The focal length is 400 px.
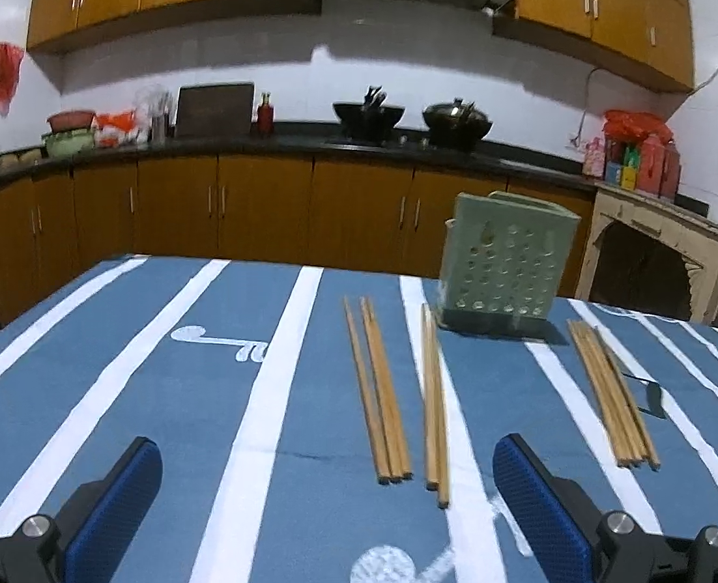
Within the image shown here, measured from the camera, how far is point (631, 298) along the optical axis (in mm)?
1656

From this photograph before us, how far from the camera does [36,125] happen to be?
1669 millimetres

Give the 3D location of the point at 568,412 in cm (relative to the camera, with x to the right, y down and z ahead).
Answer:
(18.4, 10.0, 30.3)

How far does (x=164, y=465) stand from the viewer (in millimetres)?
209

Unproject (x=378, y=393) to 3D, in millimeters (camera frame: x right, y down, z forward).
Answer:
(15, 78, 301)

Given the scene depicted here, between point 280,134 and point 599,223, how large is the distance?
1.564 metres

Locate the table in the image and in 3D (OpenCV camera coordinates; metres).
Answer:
(71, 400), at (-0.222, 0.080, 0.242)

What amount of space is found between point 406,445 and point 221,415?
0.131 metres

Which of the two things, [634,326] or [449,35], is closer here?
[634,326]

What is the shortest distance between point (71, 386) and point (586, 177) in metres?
2.374

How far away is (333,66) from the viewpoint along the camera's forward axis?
6.032 ft

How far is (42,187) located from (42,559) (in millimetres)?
1866

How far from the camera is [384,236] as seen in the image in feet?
5.206

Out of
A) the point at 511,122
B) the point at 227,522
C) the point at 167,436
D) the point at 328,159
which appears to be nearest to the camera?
the point at 227,522

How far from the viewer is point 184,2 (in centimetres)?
138.8

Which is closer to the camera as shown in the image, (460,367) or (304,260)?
(460,367)

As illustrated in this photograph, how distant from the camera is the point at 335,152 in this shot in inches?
57.76

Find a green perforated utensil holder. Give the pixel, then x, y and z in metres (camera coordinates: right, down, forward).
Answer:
(504, 270), at (0.152, -0.024, 0.400)

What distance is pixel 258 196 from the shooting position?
1529mm
